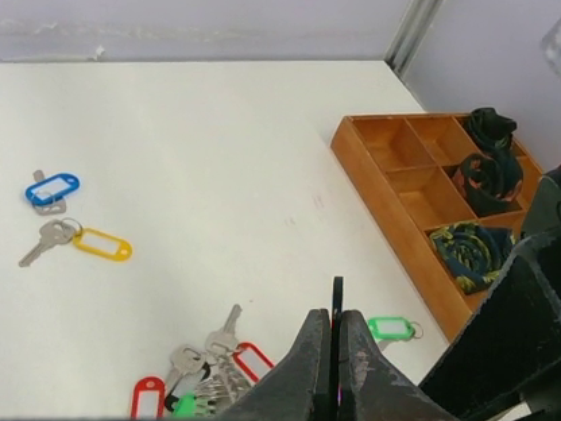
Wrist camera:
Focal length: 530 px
What depth would a depth sensor at the camera report for point (x=530, y=266)?
A: 3.5 inches B: 0.8 inches C: 7.2 inches D: 1.7 inches
A
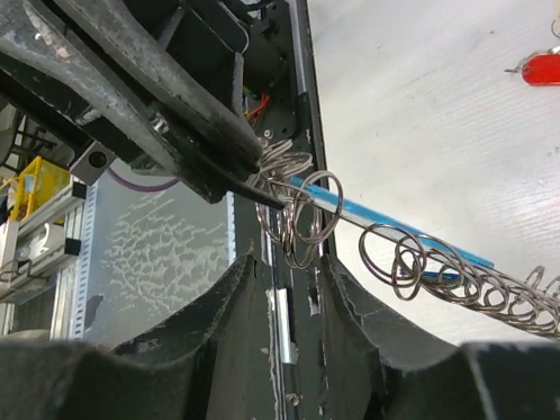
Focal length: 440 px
What depth would a depth sensor at the camera report for point (x=526, y=332)?
A: 5.1 inches B: 10.9 inches
B
